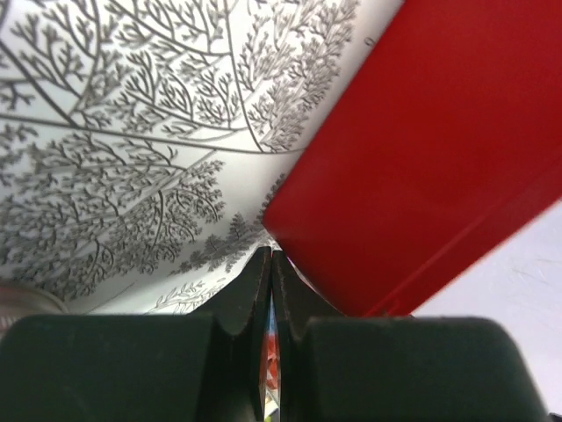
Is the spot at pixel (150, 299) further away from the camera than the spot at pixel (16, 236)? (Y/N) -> Y
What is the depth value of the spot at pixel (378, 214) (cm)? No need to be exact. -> The spot at pixel (378, 214) sits about 10 cm away.
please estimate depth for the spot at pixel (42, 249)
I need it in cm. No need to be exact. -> 7 cm from the camera.
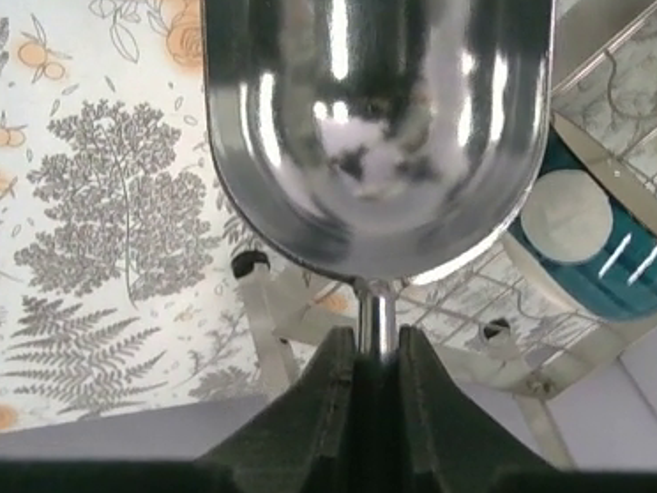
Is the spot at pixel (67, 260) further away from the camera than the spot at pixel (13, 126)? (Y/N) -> Y
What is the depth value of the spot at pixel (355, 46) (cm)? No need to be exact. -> The spot at pixel (355, 46) sits about 10 cm away.
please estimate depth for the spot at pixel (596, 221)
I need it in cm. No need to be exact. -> 29 cm from the camera.
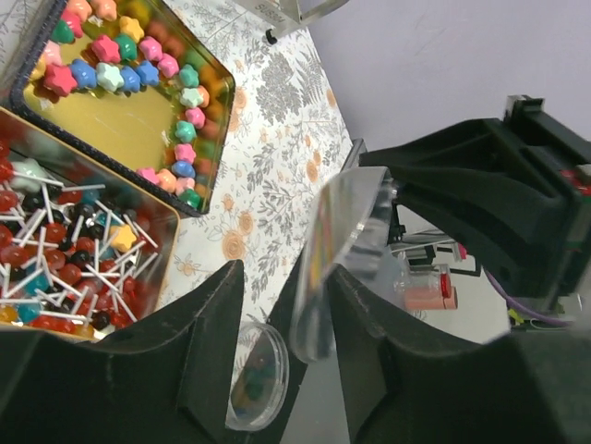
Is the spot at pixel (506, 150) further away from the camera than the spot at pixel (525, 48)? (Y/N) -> N
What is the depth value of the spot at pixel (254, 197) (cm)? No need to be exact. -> The spot at pixel (254, 197) sits about 49 cm away.
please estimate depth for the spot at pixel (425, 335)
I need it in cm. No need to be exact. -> 7 cm from the camera.
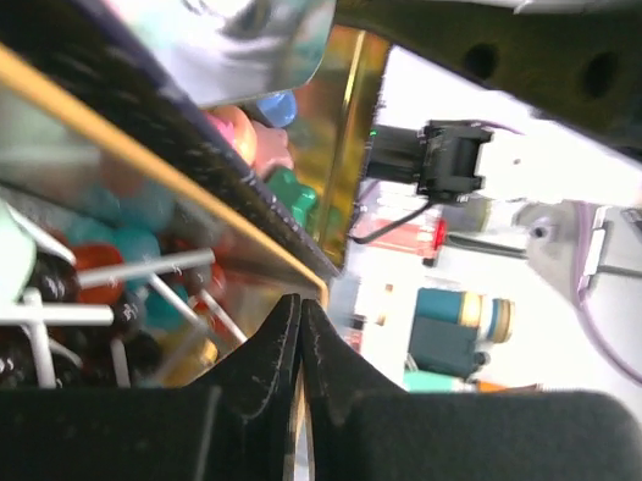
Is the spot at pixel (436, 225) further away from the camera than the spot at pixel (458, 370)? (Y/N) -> N
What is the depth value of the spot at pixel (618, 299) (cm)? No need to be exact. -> The spot at pixel (618, 299) sits about 294 cm away.
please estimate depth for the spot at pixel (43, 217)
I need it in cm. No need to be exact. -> 10 cm from the camera.
